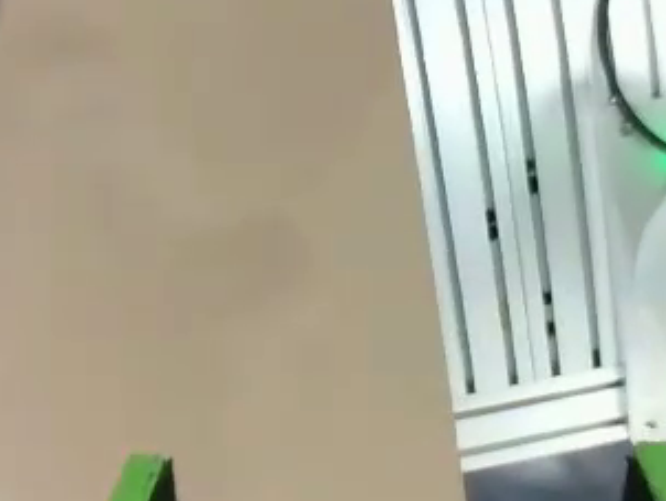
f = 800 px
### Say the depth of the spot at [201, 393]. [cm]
37.7 centimetres

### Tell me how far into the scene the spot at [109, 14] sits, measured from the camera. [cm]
33.2 centimetres

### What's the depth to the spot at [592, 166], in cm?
49.0 centimetres

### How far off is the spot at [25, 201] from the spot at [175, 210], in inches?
2.9 inches

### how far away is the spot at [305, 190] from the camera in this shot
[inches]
13.8 inches

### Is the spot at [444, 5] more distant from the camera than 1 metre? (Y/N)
N

